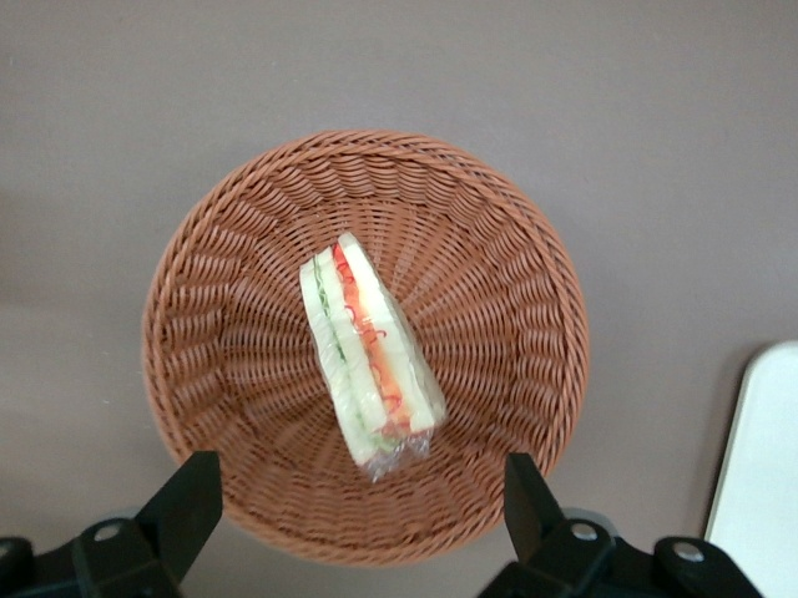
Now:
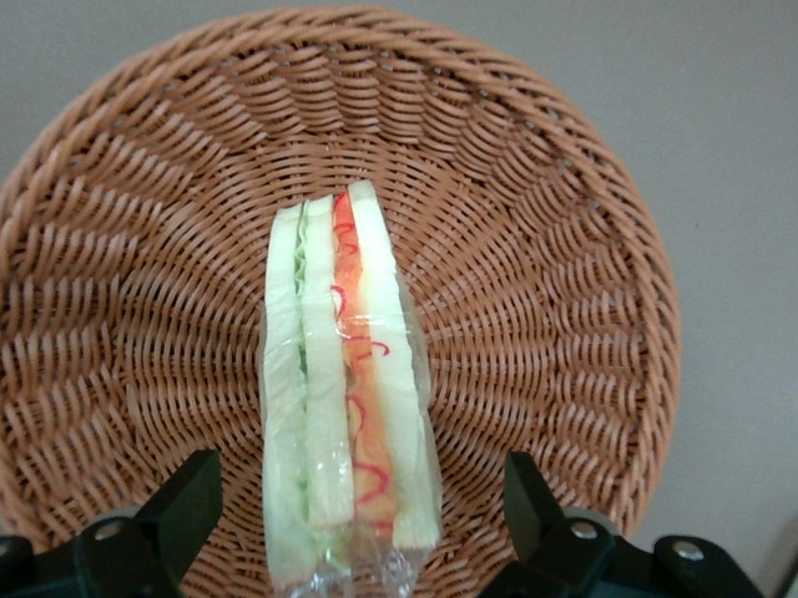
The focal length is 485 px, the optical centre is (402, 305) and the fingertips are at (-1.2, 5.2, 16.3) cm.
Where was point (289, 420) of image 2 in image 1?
[342, 385]
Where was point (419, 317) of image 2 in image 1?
[406, 305]
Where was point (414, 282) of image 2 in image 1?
[399, 283]
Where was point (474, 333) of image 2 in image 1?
[448, 304]
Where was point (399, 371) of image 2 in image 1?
[394, 343]
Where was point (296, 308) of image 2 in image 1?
[328, 325]
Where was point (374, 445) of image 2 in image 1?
[389, 385]
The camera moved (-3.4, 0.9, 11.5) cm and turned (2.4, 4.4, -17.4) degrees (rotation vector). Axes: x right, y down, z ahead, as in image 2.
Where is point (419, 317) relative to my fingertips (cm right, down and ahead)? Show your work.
Same point in image 1: (406, 305)
Lens distortion: small
Corrected for the turn = (406, 305) rotated by (-2.4, -4.4, 17.4) degrees = (366, 321)
Disparity in x = 366 − 419 = -53 px
Pixels from centre = 366 − 402 = -36 px
Depth = (focal length × move right − pixels from centre × move ahead) / disparity = (485 × (-3.4) − (-36) × 11.5) / (-53) = (-1649 − (-414)) / (-53) = -1235 / (-53) = 23.3 cm
Right of the camera = (x − centre x) × depth / focal length = (419 − 402) × 23.3 / 485 = 0.8 cm
Down from the camera = (y − centre y) × depth / focal length = (317 − 305) × 23.3 / 485 = 0.6 cm
Offset = (right, down, depth) − fingertips = (0.8, 0.6, 23.3) − (-1.2, 5.2, 16.3) = (2.0, -4.6, 7.0) cm
Between the fingers? no
